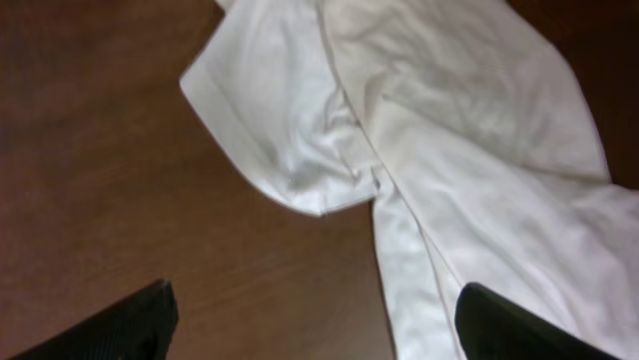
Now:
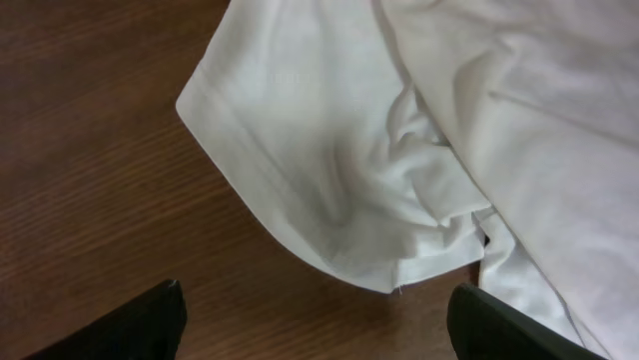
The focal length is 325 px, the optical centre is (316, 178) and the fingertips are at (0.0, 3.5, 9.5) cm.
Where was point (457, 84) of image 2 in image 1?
[367, 89]
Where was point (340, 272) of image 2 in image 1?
[290, 201]
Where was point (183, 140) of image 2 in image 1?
[184, 108]
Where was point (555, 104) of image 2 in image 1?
[421, 106]
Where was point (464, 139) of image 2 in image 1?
[368, 123]
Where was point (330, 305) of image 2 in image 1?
[282, 222]
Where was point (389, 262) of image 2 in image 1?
[321, 195]
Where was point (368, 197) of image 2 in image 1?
[310, 155]
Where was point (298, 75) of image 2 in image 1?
[268, 73]
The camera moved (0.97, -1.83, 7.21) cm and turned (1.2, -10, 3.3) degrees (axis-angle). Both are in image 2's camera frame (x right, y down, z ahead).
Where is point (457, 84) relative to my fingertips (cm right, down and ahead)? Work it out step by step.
Match in image 1: (367, 89)
Lens distortion: small
Corrected for the turn = (367, 89) rotated by (-1.2, 10, -3.3) degrees = (422, 88)
Parallax in x = 422 - 457 = -35 px
Pixels from centre = 422 - 316 = 106 px
Depth = (focal length * move right - pixels from centre * move ahead) / parallax = (325 * 0.97 - 106 * 7.21) / (-35) = (315.25 - 764.26) / (-35) = -449.01 / (-35) = 12.8 cm
Right of the camera = (x - centre x) * depth / focal length = (457 - 316) * 12.8 / 325 = 5.6 cm
Down from the camera = (y - centre y) * depth / focal length = (84 - 178) * 12.8 / 325 = -3.7 cm
Offset = (right, down, depth) - fingertips = (5.6, -3.7, 12.8) - (0.0, 3.5, 9.5) = (5.6, -7.2, 3.3) cm
Is that point where the fingertips would close? no
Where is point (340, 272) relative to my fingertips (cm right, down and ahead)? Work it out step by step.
Match in image 1: (290, 201)
Lens distortion: small
Corrected for the turn = (290, 201) rotated by (-1.2, 10, -3.3) degrees = (348, 208)
Parallax in y = 208 - 272 = -64 px
Pixels from centre = 208 - 178 = 30 px
Depth = (focal length * move down - pixels from centre * move ahead) / parallax = (325 * (-1.83) - 30 * 7.21) / (-64) = (-594.75 - 216.3) / (-64) = -811.05 / (-64) = 12.7 cm
Right of the camera = (x - centre x) * depth / focal length = (340 - 316) * 12.7 / 325 = 0.9 cm
Down from the camera = (y - centre y) * depth / focal length = (272 - 178) * 12.7 / 325 = 3.7 cm
Offset = (right, down, depth) - fingertips = (0.9, 3.7, 12.7) - (0.0, 3.5, 9.5) = (0.9, 0.2, 3.2) cm
Is that point where the fingertips would close? no
